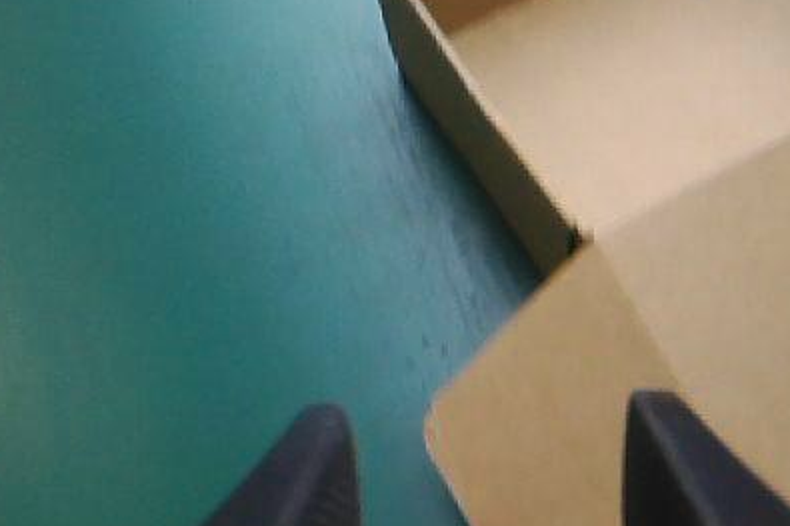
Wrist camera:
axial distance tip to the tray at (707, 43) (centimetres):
43.0
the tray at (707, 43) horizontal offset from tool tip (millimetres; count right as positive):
+126
